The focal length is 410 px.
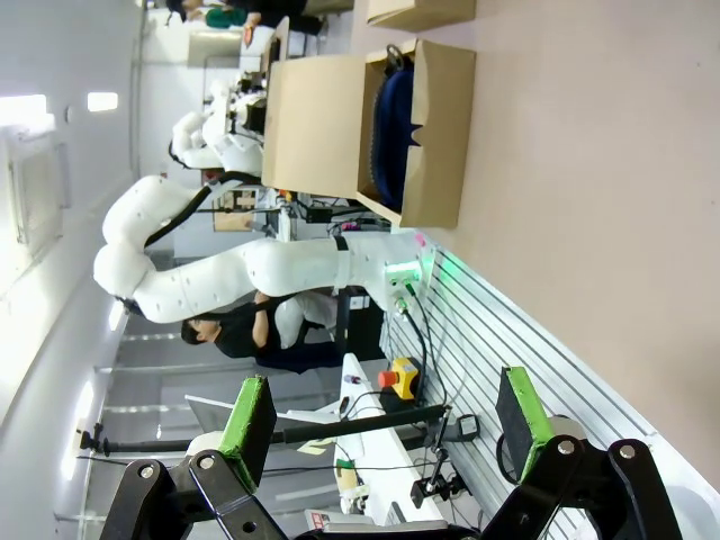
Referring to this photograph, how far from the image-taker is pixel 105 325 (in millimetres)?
3736

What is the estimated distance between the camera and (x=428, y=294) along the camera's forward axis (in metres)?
0.917

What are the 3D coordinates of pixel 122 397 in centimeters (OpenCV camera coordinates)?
(-236.3, 117.6, 348.7)

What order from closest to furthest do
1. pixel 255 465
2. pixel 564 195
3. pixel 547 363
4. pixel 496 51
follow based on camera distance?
pixel 255 465
pixel 564 195
pixel 496 51
pixel 547 363

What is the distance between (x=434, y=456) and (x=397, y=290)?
1.256ft

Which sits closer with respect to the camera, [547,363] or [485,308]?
[547,363]

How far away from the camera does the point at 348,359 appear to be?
3.828ft

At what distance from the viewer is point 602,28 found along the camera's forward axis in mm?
273

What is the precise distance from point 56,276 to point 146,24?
348.3cm

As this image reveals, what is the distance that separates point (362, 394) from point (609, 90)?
919 mm

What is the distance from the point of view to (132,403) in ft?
11.394

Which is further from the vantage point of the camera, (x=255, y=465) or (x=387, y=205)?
(x=387, y=205)

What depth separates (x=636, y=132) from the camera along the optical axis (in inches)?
10.52

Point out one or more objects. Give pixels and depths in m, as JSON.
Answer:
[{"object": "box", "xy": [434, 124], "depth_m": 0.490}]

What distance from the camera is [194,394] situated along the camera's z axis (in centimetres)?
380.1

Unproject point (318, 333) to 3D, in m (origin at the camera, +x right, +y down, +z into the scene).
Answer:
(-0.314, 0.415, 3.108)

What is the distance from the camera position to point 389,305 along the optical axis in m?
0.950

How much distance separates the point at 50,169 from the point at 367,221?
8.144 ft
